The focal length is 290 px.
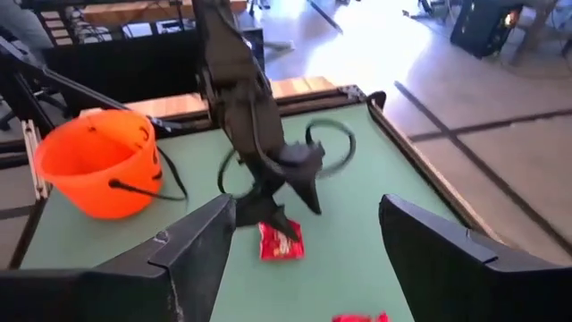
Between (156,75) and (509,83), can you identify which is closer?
(156,75)

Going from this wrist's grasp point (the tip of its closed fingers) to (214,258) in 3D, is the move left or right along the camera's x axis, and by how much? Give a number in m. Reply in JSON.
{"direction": "left", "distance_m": 0.031}

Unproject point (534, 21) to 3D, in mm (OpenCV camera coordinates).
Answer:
(2740, -1538, 3149)

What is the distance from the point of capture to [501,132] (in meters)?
2.228

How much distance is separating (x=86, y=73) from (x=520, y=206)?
8.419 feet

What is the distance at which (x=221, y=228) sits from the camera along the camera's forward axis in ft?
0.290

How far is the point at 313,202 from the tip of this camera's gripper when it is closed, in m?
0.365

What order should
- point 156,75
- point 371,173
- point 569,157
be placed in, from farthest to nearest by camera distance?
point 569,157, point 156,75, point 371,173

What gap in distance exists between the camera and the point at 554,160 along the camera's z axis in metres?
1.992

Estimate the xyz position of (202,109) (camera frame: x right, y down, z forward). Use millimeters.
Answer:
(-221, -139, 776)

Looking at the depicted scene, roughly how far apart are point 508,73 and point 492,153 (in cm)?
144.6

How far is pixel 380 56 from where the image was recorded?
3200 millimetres

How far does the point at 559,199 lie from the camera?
5.734ft

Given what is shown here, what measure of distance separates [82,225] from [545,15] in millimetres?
4391

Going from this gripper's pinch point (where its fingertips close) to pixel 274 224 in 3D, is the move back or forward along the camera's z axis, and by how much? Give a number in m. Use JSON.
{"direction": "forward", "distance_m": 0.300}

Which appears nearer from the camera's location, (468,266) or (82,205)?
(468,266)

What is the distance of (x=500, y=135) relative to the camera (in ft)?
7.219

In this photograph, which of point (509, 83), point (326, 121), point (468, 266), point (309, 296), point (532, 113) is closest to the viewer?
point (468, 266)

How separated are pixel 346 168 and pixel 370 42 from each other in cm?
333.7

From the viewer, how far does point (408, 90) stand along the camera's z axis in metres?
2.677

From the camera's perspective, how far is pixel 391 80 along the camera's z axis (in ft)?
9.293

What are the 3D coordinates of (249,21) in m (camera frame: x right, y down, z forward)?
(-0.325, -1.299, 2.674)

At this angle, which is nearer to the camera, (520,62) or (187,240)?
(187,240)

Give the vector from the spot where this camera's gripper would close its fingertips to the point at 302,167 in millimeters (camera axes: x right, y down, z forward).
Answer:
(12, -11, 265)

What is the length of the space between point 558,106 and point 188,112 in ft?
10.339

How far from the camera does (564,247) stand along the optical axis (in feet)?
4.962

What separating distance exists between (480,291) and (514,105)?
10.456ft
